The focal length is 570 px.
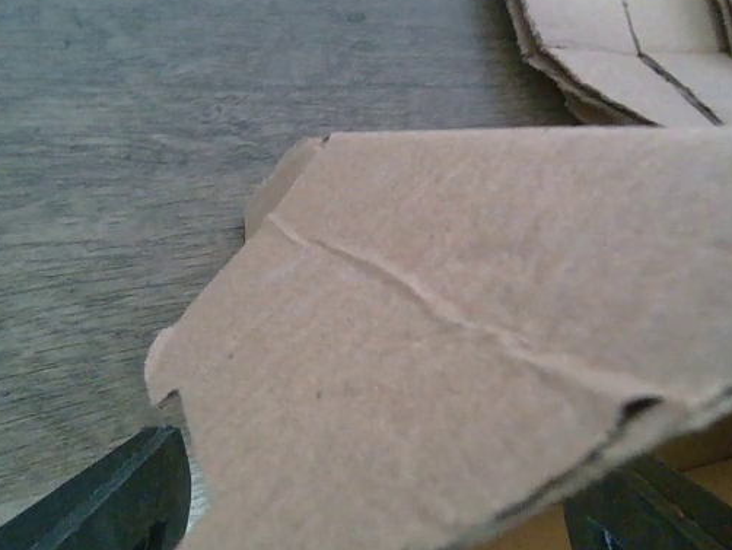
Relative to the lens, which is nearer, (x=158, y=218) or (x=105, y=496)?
(x=105, y=496)

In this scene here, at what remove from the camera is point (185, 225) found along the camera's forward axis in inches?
5.61

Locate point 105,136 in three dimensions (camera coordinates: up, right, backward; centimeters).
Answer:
(3.4, -6.3, -13.8)

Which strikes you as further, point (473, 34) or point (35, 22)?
point (473, 34)

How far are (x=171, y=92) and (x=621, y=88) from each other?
14.0 centimetres

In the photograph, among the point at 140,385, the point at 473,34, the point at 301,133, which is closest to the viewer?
the point at 140,385

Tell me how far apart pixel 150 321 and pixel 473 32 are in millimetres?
139

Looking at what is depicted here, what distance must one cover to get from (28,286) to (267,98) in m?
0.076

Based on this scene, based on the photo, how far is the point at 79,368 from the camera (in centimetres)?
12.9

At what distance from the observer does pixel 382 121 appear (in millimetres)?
170

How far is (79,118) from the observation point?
0.446 ft

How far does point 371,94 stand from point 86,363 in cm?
10.6

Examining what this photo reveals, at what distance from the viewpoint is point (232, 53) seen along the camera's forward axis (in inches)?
6.07

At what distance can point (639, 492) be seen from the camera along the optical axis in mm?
69

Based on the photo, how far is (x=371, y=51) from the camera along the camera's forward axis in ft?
0.565

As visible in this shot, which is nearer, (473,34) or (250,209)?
(250,209)

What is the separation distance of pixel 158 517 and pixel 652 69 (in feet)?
0.708

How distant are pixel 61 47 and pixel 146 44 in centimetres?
2.0

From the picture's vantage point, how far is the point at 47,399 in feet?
0.411

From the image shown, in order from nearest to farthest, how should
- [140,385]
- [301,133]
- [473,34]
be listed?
[140,385], [301,133], [473,34]

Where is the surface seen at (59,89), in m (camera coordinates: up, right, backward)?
(0.044, -0.074, -0.135)

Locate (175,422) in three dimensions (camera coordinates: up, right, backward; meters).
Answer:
(-0.034, -0.045, -0.135)

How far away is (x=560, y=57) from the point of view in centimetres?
18.1
